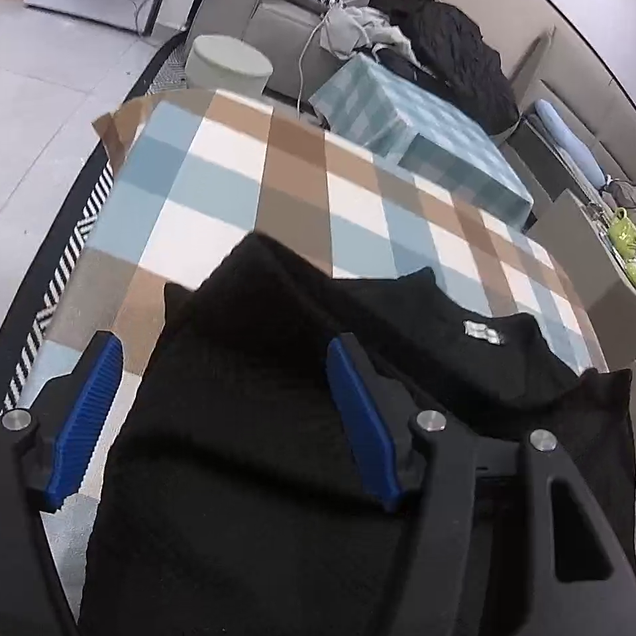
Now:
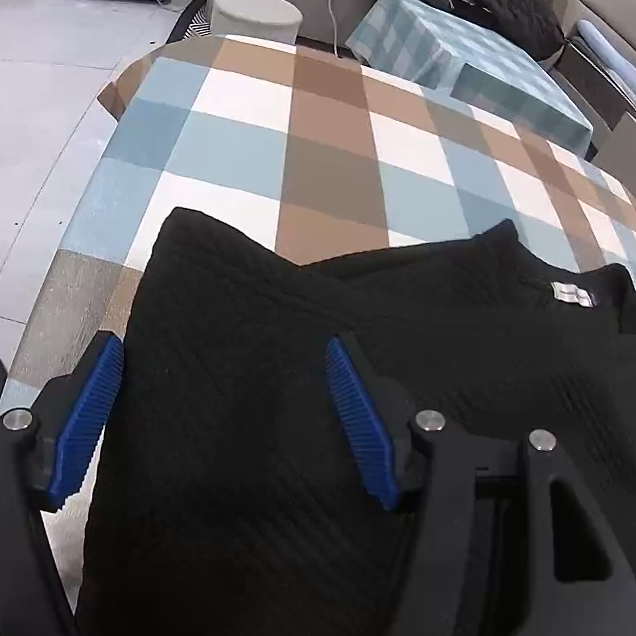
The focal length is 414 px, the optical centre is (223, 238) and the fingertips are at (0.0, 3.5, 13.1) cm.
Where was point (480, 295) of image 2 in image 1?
[403, 323]
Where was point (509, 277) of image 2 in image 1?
[426, 312]
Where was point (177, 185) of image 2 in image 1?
[176, 211]
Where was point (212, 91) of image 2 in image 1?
[204, 138]
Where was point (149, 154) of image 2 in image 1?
[155, 183]
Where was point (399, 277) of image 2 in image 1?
[345, 300]
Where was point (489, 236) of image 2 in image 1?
[411, 278]
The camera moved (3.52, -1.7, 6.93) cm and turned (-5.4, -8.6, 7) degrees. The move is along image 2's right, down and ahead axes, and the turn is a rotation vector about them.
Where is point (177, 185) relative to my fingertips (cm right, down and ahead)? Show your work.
Same point in image 1: (176, 211)
Lens distortion: small
Corrected for the turn = (176, 211) rotated by (5.4, 8.6, -7) degrees = (233, 174)
Shift in x = 233 − 177 = 56 px
Pixels from centre = 233 − 223 = 10 px
Depth = (focal length × move right − pixels from centre × move ahead) / shift = (414 × 3.52 − 10 × 6.93) / 56 = (1457.28 − 69.3) / 56 = 1387.98 / 56 = 24.8 cm
Right of the camera = (x − centre x) × depth / focal length = (177 − 223) × 24.8 / 414 = -2.8 cm
Down from the camera = (y − centre y) × depth / focal length = (185 − 238) × 24.8 / 414 = -3.2 cm
Offset = (right, down, depth) − fingertips = (-2.8, -3.2, 24.8) − (0.0, 3.5, 13.1) = (-2.8, -6.7, 11.7) cm
Between the fingers? no
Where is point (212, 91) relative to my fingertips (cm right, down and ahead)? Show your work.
Same point in image 1: (204, 138)
Lens distortion: small
Corrected for the turn = (204, 138) rotated by (5.4, 8.6, -7) degrees = (252, 95)
Shift in x = 252 − 212 = 40 px
Pixels from centre = 252 − 223 = 29 px
Depth = (focal length × move right − pixels from centre × move ahead) / shift = (414 × 3.52 − 29 × 6.93) / 40 = (1457.28 − 200.97) / 40 = 1256.31 / 40 = 31.4 cm
Right of the camera ≈ -0.9 cm
Down from the camera ≈ -11.7 cm
Offset = (right, down, depth) − fingertips = (-0.9, -11.7, 31.4) − (0.0, 3.5, 13.1) = (-0.9, -15.2, 18.3) cm
Between the fingers? no
